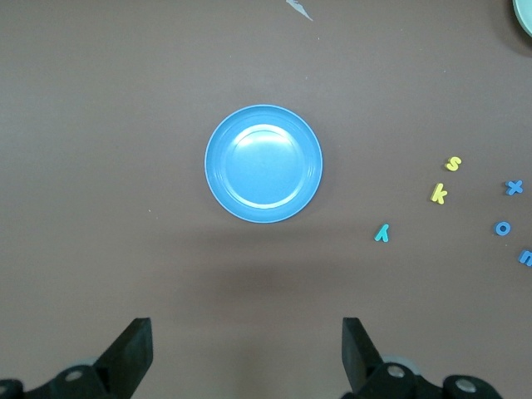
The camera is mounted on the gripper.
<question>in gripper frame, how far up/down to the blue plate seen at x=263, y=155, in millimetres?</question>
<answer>up 109 millimetres</answer>
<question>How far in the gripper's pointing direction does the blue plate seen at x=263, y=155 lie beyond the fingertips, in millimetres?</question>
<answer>403 millimetres</answer>
